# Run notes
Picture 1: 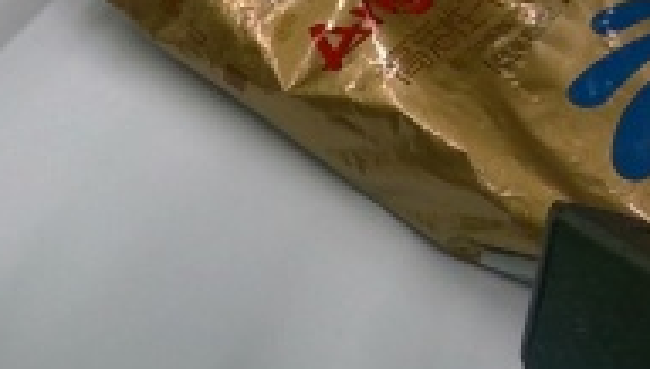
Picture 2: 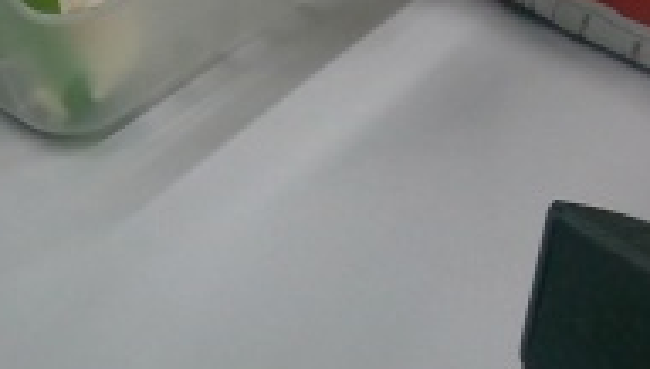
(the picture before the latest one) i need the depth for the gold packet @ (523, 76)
0.165 m

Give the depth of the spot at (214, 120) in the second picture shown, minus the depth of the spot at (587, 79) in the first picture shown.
0.094 m

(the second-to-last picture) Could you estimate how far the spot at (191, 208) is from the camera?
0.167 m

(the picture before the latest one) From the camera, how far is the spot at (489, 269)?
0.165 m

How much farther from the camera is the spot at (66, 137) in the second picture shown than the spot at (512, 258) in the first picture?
0.083 m

